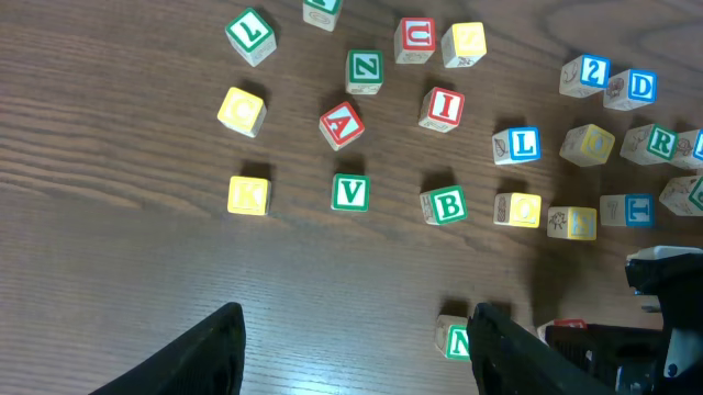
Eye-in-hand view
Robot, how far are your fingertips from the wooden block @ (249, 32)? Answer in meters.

0.282 m

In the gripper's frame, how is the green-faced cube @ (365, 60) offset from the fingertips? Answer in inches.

Right: 0.4 in, then up: 1.7 in, then forward: 10.3 in

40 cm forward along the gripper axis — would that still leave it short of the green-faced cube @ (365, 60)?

No

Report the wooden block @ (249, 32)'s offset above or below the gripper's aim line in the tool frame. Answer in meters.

Up: 0.066 m

